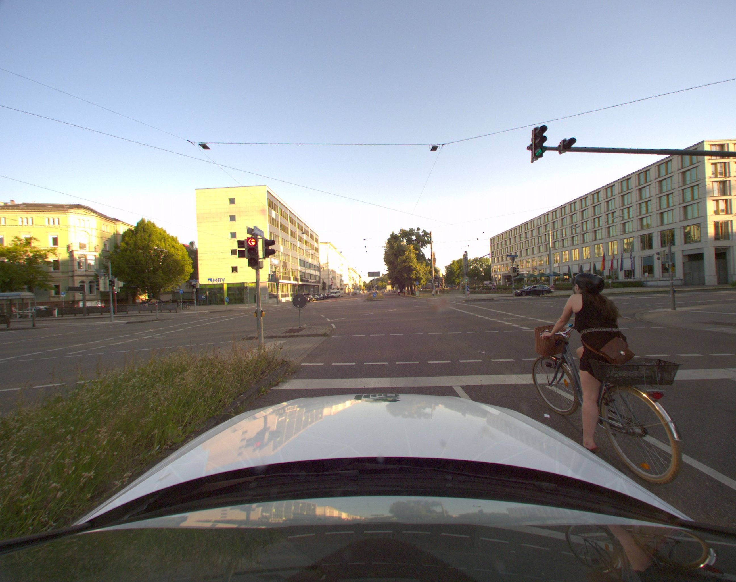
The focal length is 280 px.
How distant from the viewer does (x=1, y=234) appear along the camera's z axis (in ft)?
138

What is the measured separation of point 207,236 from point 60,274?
70.7 ft

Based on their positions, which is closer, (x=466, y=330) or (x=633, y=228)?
(x=466, y=330)

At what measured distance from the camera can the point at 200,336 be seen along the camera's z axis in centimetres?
1192

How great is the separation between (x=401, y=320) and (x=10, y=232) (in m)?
64.9

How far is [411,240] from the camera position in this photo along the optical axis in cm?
6753

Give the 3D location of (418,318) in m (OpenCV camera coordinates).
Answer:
(2.46, 1.55, 14.90)

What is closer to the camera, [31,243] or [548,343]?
[548,343]

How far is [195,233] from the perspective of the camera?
5349 cm

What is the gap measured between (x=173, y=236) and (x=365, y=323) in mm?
52915

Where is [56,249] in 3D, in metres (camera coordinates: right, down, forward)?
(-47.66, -5.98, 41.42)

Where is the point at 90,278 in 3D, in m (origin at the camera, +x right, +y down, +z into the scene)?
(-46.03, -1.73, 44.77)

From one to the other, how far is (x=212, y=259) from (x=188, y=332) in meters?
46.6

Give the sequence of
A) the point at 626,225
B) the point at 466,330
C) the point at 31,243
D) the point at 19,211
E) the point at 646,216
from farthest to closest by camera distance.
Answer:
1. the point at 626,225
2. the point at 646,216
3. the point at 19,211
4. the point at 31,243
5. the point at 466,330

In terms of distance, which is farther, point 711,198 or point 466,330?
point 711,198

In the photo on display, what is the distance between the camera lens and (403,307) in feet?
74.8

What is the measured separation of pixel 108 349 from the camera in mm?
9935

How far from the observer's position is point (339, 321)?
565 inches

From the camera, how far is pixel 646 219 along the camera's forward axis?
178ft

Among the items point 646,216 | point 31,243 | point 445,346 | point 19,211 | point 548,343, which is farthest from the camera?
point 646,216

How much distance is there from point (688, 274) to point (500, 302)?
50.0 m

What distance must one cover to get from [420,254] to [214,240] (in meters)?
45.0

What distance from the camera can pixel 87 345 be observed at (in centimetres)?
1149
